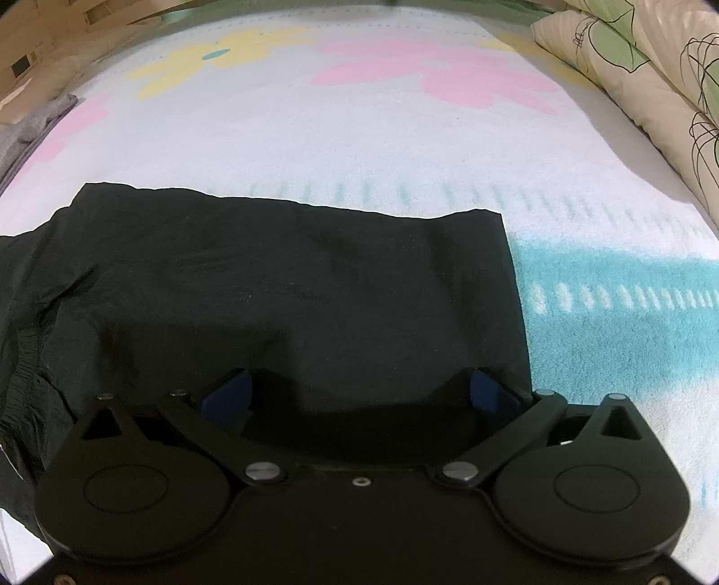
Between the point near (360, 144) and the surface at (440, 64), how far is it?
22.1 centimeters or so.
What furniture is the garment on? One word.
Bed
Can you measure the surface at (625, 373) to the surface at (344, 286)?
Roughly 16.5 centimeters.
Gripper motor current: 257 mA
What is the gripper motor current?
257 mA
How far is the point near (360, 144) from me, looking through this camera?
Its depth is about 23.7 centimeters.
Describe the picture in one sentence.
A black garment lies on a bed with white, flower-patterned bedding, seen past a dark two-fingered gripper, with patterned cushions at the upper right.
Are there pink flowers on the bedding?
Yes, there are.
